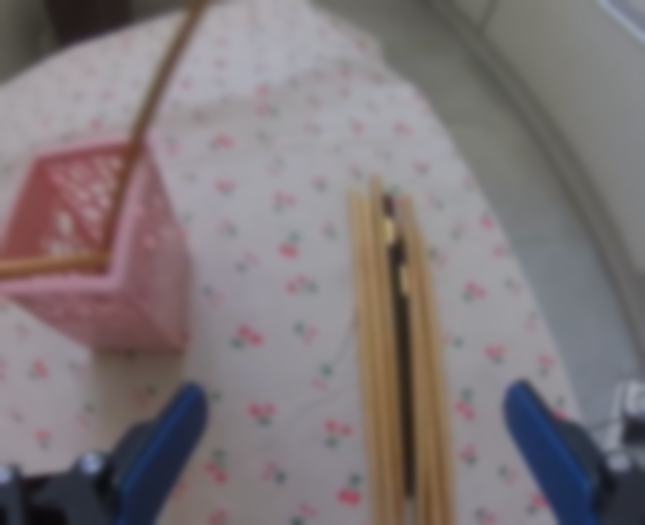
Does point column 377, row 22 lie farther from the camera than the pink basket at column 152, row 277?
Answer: yes
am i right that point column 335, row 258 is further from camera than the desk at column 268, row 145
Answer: no
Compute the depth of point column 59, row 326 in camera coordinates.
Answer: 14.9 cm
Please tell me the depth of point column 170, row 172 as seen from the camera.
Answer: 25.3 cm
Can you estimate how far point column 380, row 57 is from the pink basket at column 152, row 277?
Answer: 40.5 cm
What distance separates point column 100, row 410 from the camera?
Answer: 17.6 cm
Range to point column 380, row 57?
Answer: 41.6 cm
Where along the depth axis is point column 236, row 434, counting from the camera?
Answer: 18.1 cm
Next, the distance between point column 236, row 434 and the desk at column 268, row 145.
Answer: 20.3 cm
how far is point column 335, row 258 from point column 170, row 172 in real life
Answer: 14.0 cm
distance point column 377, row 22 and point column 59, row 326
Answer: 104.4 cm
